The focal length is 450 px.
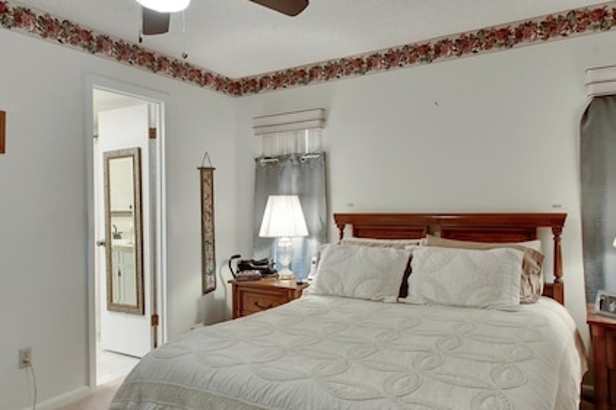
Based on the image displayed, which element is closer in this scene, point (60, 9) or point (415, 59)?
point (60, 9)

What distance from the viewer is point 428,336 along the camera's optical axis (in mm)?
1955

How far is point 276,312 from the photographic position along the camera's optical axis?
2.41 m

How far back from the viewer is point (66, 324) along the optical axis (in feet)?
9.30

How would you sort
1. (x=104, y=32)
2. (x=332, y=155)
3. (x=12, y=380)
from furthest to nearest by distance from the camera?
1. (x=332, y=155)
2. (x=104, y=32)
3. (x=12, y=380)

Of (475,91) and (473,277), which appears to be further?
(475,91)

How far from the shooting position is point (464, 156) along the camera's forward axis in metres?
3.27

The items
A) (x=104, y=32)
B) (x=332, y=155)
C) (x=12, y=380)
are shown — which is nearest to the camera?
(x=12, y=380)

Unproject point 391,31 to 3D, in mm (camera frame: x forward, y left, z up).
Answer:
(3187, -566, 1172)

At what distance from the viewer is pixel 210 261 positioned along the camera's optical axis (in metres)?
3.97

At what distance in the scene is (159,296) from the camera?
3.58 metres

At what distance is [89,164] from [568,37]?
3.20m

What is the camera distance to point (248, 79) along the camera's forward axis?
4261mm

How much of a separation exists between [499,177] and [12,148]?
309cm

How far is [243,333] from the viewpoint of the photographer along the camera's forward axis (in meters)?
1.99

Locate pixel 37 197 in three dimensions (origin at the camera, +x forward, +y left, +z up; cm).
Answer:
(271, 166, 4)

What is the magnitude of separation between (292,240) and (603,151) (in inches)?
90.4

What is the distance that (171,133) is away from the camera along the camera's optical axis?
368 cm

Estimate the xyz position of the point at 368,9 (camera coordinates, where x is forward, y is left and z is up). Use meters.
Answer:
(2.83, -0.36, 1.17)

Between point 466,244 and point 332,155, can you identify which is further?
point 332,155

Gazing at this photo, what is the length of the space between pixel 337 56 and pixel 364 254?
1670mm

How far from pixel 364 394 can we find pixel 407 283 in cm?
155

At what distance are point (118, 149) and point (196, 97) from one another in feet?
2.63
